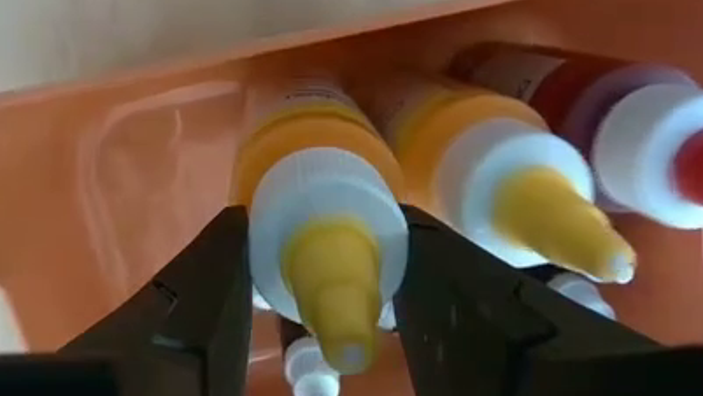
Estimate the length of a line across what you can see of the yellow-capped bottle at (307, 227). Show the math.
Real span: about 2.5 cm
Edges: (250, 234), (402, 216)
Span in the image = sqrt((402 - 250)^2 + (234 - 216)^2) = 153 px
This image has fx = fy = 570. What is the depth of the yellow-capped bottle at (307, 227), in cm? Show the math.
Depth = focal length * real span / span in the image = 570 * 2.5 / 153 = 9.3 cm
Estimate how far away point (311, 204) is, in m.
0.092
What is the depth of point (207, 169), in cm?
20.0
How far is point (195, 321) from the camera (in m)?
0.065
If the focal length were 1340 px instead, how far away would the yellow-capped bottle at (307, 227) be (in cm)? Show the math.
Depth = focal length * real span / span in the image = 1340 * 2.5 / 153 = 21.9 cm
